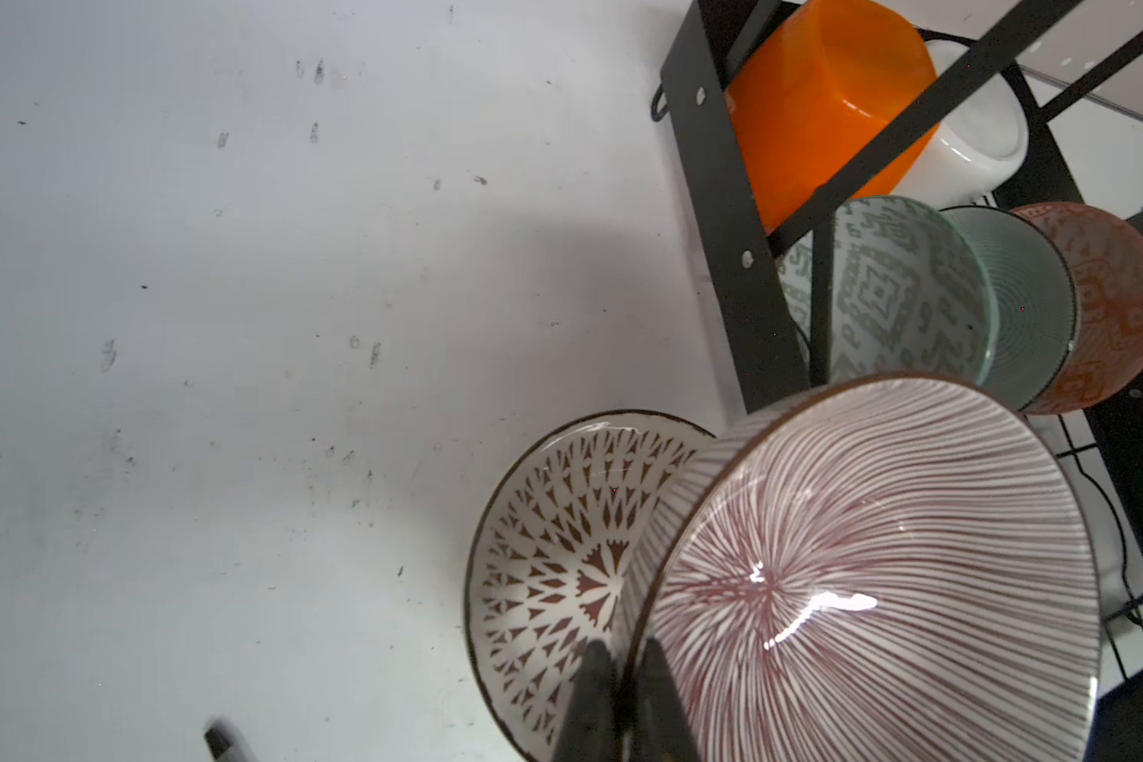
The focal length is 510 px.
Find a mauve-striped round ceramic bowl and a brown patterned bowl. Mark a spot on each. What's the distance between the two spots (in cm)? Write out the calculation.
Mauve-striped round ceramic bowl: pixel (859, 584), depth ≈ 14.0 cm
Brown patterned bowl: pixel (1112, 258), depth ≈ 27.5 cm
Offset across the image ≈ 22.8 cm
Depth offset = 27.5 − 14.0 = 13.5 cm
Total distance = √(offset across the image² + depth offset²) = √(22.8² + 13.5²) = 26.5 cm
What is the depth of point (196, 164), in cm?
24.2
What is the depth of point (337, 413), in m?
0.230
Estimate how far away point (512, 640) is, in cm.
17.8
